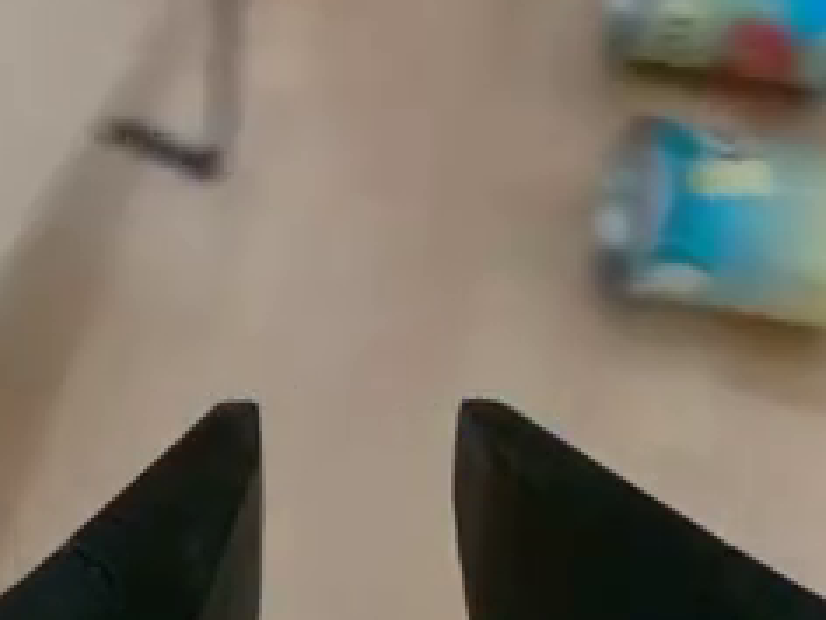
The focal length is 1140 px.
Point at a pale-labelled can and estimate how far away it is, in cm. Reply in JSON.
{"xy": [764, 229], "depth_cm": 38.9}
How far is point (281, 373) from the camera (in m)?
0.418
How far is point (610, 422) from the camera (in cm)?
41.8
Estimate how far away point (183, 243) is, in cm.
43.9
